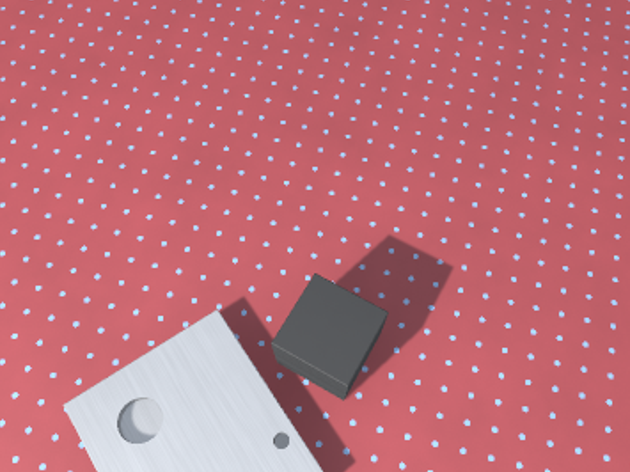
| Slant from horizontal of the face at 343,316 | 0° |
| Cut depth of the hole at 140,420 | 6 millimetres |
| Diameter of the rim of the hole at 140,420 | 25 millimetres |
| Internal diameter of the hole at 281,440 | 9 millimetres |
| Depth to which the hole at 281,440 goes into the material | 9 millimetres |
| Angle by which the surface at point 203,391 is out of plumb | 90° |
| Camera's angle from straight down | 26° |
